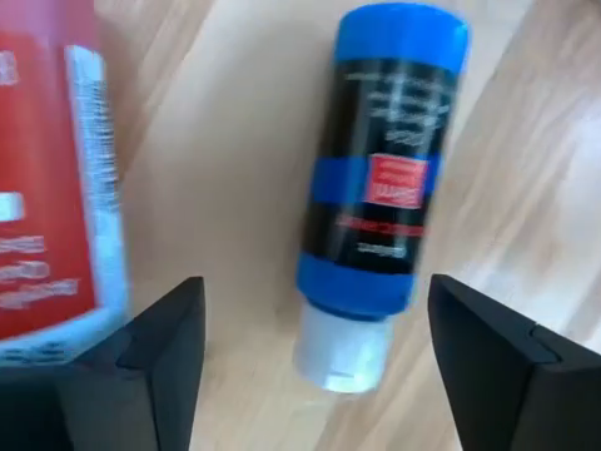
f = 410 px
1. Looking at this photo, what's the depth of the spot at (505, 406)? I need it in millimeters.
71 millimeters
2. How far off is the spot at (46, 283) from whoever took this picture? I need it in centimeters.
6.9 centimeters
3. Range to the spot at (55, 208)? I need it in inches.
2.7 inches
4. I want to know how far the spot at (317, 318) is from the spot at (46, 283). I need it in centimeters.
6.9 centimeters
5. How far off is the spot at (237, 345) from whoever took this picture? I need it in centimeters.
13.1 centimeters
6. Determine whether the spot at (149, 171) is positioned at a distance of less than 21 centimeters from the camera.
yes
